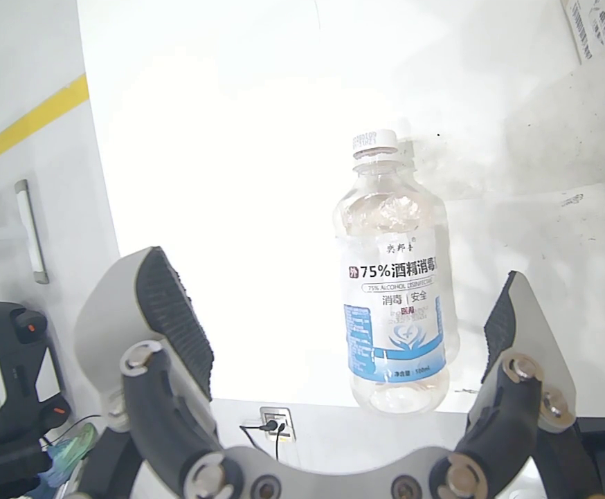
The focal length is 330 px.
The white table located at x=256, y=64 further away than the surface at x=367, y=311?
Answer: Yep.
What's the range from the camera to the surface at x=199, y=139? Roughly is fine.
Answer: Around 32 centimetres.
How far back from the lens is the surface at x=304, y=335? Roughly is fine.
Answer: Around 29 centimetres.
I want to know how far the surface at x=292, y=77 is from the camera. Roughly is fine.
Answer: Around 27 centimetres.
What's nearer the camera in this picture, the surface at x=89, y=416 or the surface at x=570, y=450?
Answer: The surface at x=570, y=450.
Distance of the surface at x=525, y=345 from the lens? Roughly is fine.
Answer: Around 9 centimetres.
